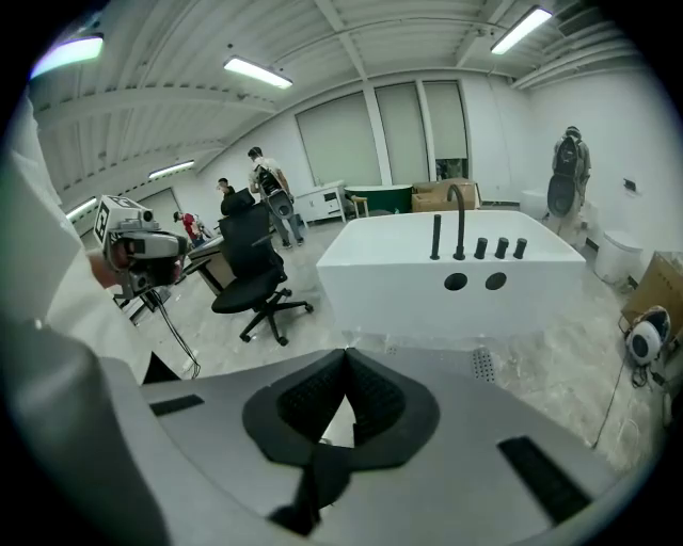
Relative to the camera, is the point at (297, 125) farther off than the black taps at (461, 237)?
Answer: yes
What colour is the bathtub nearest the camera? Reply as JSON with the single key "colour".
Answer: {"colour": "white"}
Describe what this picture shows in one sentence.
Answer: A fisheye view over a gripper shows a bright room with a freestanding bathtub, an office chair, cardboard boxes and several people in the background.
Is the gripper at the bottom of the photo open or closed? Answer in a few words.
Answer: Closed, or nearly so, at the tips.
What distance is the point at (336, 134) from the camera at, in centimeters? Tell me briefly.
Answer: I'd say 271 centimetres.
